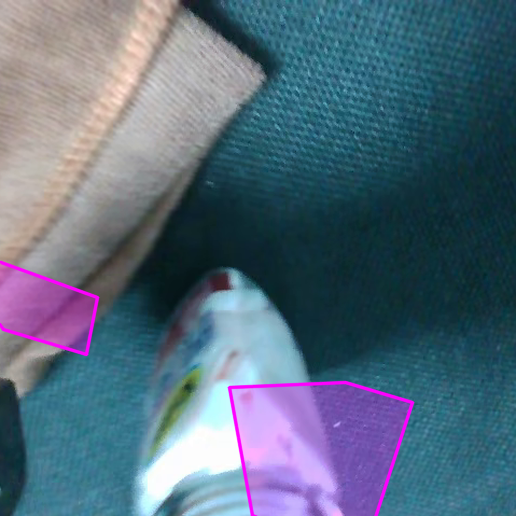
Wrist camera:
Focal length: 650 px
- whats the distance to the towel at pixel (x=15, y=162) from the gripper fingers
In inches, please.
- 2.8 in
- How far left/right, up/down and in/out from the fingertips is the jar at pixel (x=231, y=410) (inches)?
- 0.3 in left, then 0.3 in up, then 0.2 in back
